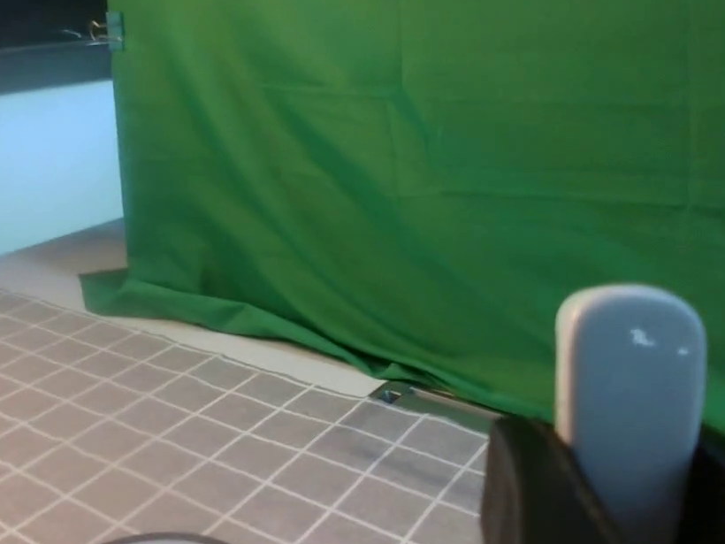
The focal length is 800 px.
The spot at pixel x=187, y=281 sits 28.9 in from the camera.
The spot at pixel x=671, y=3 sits 18.1 in from the camera.
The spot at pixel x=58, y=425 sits 22.1 in from the camera.
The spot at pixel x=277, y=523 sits 18.2 in from the camera.
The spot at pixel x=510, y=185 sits 21.1 in from the camera.
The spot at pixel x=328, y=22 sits 22.9 in from the camera.
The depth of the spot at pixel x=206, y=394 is 23.8 in.
